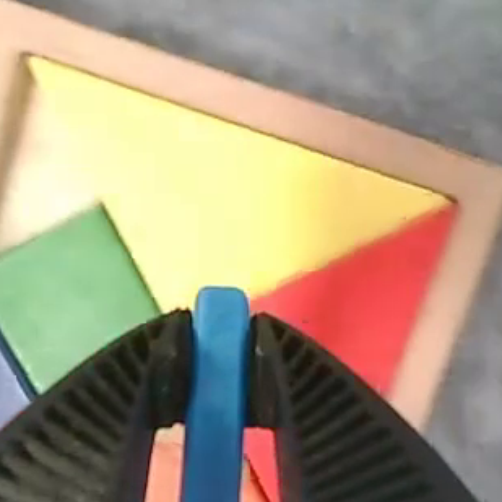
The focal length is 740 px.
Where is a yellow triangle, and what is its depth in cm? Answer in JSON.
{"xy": [215, 202], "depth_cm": 17.0}
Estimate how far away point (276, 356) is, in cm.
11.7
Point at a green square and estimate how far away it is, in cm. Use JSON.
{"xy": [64, 293], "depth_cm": 17.5}
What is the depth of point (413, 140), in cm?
16.3
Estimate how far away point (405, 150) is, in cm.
16.4
